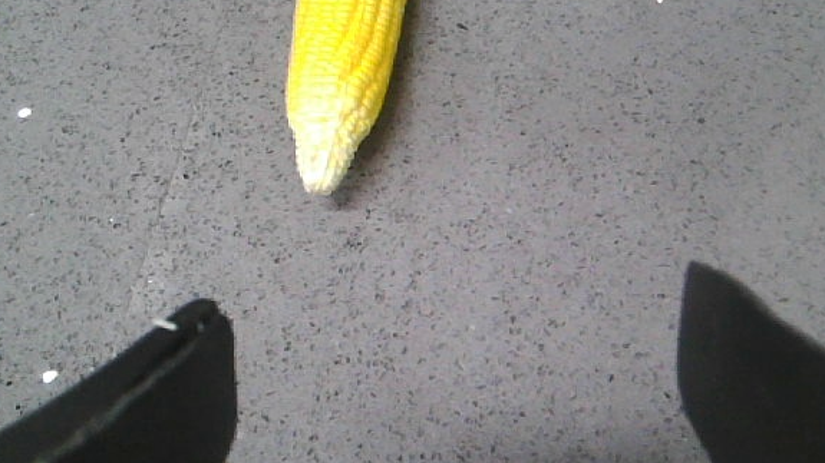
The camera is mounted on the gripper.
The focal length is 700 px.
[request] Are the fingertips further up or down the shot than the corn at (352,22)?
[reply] down
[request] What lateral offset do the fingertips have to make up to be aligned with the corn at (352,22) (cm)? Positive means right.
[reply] -4.6
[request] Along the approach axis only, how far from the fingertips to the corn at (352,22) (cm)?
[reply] 20.7
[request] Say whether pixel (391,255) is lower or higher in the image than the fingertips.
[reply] higher
